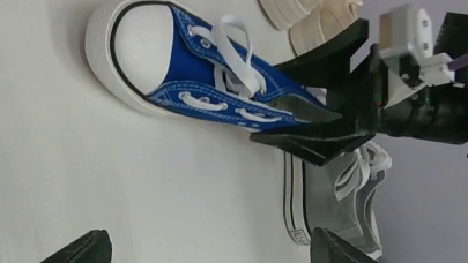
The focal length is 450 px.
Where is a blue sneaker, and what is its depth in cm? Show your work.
Pixel: (170, 64)
Edges: (195, 118), (211, 25)
Size in the image = √((211 − 195)² + (118 − 25)²) = 94 px
Actual size ≈ 7.5 cm
Depth = focal length × actual size / size in the image = 450 × 7.5 / 94 = 35.9 cm
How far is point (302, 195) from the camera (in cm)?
52.6
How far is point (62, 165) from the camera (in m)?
0.30
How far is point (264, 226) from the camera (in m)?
0.49
